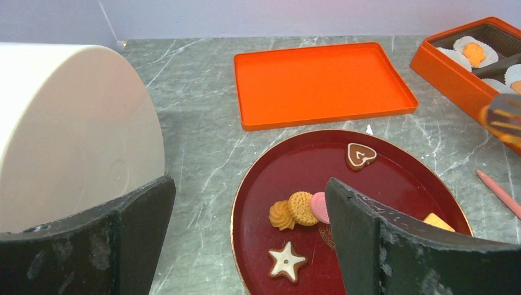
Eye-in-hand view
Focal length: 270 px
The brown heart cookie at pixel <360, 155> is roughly 4.2 centimetres across.
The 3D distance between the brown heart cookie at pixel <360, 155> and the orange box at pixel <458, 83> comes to 24.2 centimetres.
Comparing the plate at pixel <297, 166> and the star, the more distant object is the plate.
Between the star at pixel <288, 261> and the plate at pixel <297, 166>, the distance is 14.4 centimetres.
